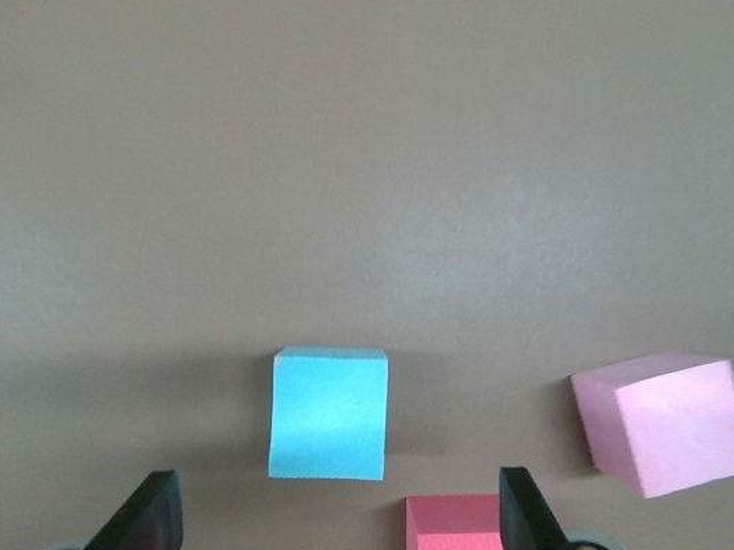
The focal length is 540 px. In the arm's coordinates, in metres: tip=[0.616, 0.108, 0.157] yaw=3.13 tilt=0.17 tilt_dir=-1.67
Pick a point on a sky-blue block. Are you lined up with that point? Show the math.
Sky-blue block: pixel (328, 413)
Spot straight below the gripper: (350, 410)
Offset right in the picture ≈ -0.012 m
Offset up in the picture ≈ -0.001 m
Picture right, in the arm's axes = (cos(yaw), sin(yaw)) = (cos(3.13), sin(3.13)) = (-1.000, 0.012)
Picture up, in the arm's axes = (-sin(yaw), cos(yaw)) = (-0.012, -1.000)
Move = offset right × picture right + offset up × picture up = -0.012 × (-1.000, 0.012) + (-0.001) × (-0.012, -1.000) = (0.012, 0.001) m
New position = tip + move = (0.616, 0.108) + (0.012, 0.001) = (0.628, 0.109) m
Distance to move = √(0.012² + 0.001²) = 0.012 m
Lined up (within 0.02 m)? 0.012 < 0.02, so yes
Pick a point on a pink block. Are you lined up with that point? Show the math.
Pink block: pixel (664, 420)
Spot straight below the gripper: (350, 410)
Offset right in the picture ≈ 0.160 m
Offset up in the picture ≈ -0.009 m
Picture right, in the arm's axes = (cos(yaw), sin(yaw)) = (cos(3.13), sin(3.13)) = (-1.000, 0.012)
Picture up, in the arm's axes = (-sin(yaw), cos(yaw)) = (-0.012, -1.000)
Move = offset right × picture right + offset up × picture up = 0.160 × (-1.000, 0.012) + (-0.009) × (-0.012, -1.000) = (-0.160, 0.011) m
New position = tip + move = (0.616, 0.108) + (-0.160, 0.011) = (0.456, 0.119) m
Distance to move = √((-0.160)² + 0.011²) = 0.160 m
Lined up (within 0.02 m)? 0.160 ≥ 0.02, so no
